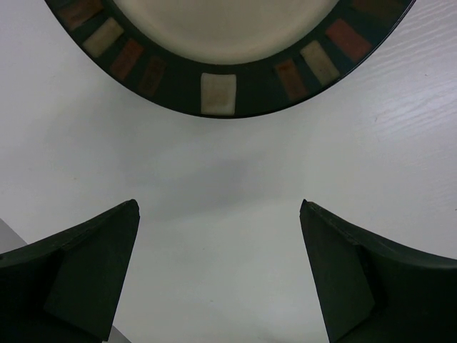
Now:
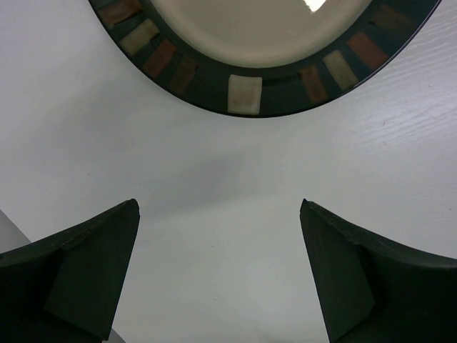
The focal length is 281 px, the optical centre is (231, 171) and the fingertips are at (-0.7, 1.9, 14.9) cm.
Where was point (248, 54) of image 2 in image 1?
[219, 50]
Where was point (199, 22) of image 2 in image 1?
[165, 19]
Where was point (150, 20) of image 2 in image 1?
[113, 19]
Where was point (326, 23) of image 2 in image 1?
[303, 11]
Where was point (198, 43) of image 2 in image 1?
[165, 41]
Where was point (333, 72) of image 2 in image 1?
[312, 65]
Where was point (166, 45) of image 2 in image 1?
[132, 45]
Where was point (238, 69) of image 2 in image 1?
[211, 67]
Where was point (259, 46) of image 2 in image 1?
[231, 41]
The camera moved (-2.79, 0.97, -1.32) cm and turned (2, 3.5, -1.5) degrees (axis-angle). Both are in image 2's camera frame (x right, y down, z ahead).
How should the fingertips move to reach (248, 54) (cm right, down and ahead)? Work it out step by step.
In image 1: (219, 50)
Lens distortion: small
Corrected for the turn = (219, 50) rotated by (-2, -3.5, 1.5) degrees = (205, 61)
Parallax in x = 205 - 248 = -43 px
Pixels from centre = 205 - 231 = -26 px
Depth = (focal length × move right - pixels from centre × move ahead) / parallax = (281 × (-2.79) - (-26) × (-1.32)) / (-43) = (-783.99 - 34.32) / (-43) = -818.31 / (-43) = 19.0 cm
Right of the camera = (x - centre x) × depth / focal length = (248 - 231) × 19.0 / 281 = 1.1 cm
Down from the camera = (y - centre y) × depth / focal length = (54 - 171) × 19.0 / 281 = -7.9 cm
Offset = (right, down, depth) - fingertips = (1.1, -7.9, 19.0) - (-0.7, 1.9, 14.9) = (1.8, -9.8, 4.1) cm
Between the fingers? no
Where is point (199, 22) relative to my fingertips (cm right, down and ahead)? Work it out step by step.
In image 1: (165, 19)
Lens distortion: small
Corrected for the turn = (165, 19) rotated by (-2, -3.5, 1.5) degrees = (152, 27)
Parallax in x = 152 - 199 = -47 px
Pixels from centre = 152 - 231 = -79 px
Depth = (focal length × move right - pixels from centre × move ahead) / parallax = (281 × (-2.79) - (-79) × (-1.32)) / (-47) = (-783.99 - 104.28) / (-47) = -888.27 / (-47) = 18.9 cm
Right of the camera = (x - centre x) × depth / focal length = (199 - 231) × 18.9 / 281 = -2.2 cm
Down from the camera = (y - centre y) × depth / focal length = (22 - 171) × 18.9 / 281 = -10.0 cm
Offset = (right, down, depth) - fingertips = (-2.2, -10.0, 18.9) - (-0.7, 1.9, 14.9) = (-1.5, -11.9, 4.0) cm
Between the fingers? no
